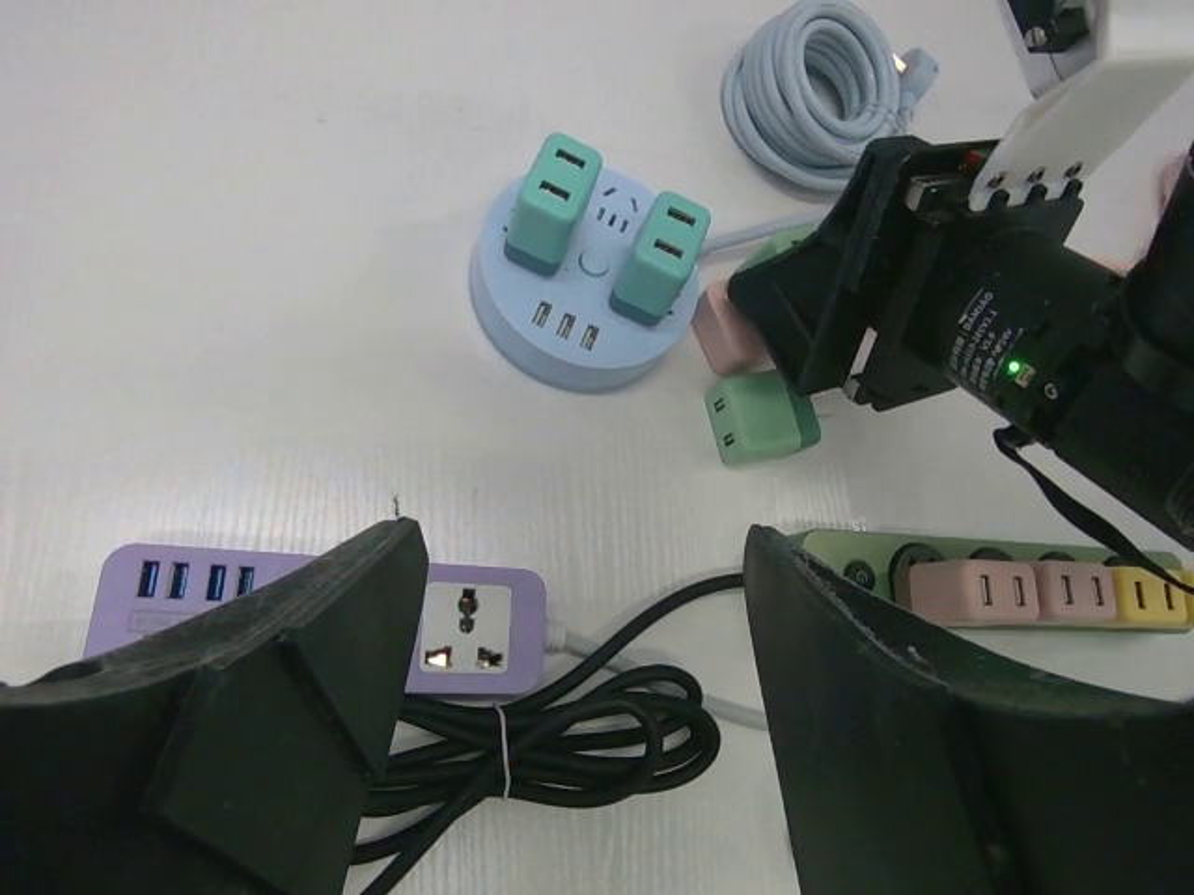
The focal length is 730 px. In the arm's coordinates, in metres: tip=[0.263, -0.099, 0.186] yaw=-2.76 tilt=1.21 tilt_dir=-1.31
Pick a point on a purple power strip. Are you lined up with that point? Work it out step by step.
Purple power strip: at (482, 629)
Where the gripper would land, going straight down: (480, 602)
Offset right in the picture: about 0.001 m
Offset up in the picture: about -0.010 m
Picture right, in the arm's axes = (cos(yaw), sin(yaw)) = (cos(-2.76), sin(-2.76)) = (-0.928, -0.372)
Picture up, in the arm's axes = (-sin(yaw), cos(yaw)) = (0.372, -0.928)
Move = offset right * picture right + offset up * picture up = 0.001 * (-0.928, -0.372) + (-0.010) * (0.372, -0.928) = (-0.005, 0.009) m
Target = tip + move = (0.263, -0.099) + (-0.005, 0.009) = (0.258, -0.090) m
Length of the move = sqrt((-0.005)^2 + 0.009^2) = 0.010 m
Lined up (within 0.02 m)? 0.010 < 0.02, so yes
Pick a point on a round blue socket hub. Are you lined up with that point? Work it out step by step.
Round blue socket hub: at (553, 325)
Where the gripper would land, going straight down: (480, 602)
Offset right in the picture: about 0.025 m
Offset up in the picture: about 0.124 m
Picture right, in the arm's axes = (cos(yaw), sin(yaw)) = (cos(-2.76), sin(-2.76)) = (-0.928, -0.372)
Picture up, in the arm's axes = (-sin(yaw), cos(yaw)) = (0.372, -0.928)
Move = offset right * picture right + offset up * picture up = 0.025 * (-0.928, -0.372) + 0.124 * (0.372, -0.928) = (0.023, -0.124) m
Target = tip + move = (0.263, -0.099) + (0.023, -0.124) = (0.286, -0.223) m
Length of the move = sqrt(0.023^2 + (-0.124)^2) = 0.126 m
Lined up (within 0.02 m)? 0.126 >= 0.02, so no
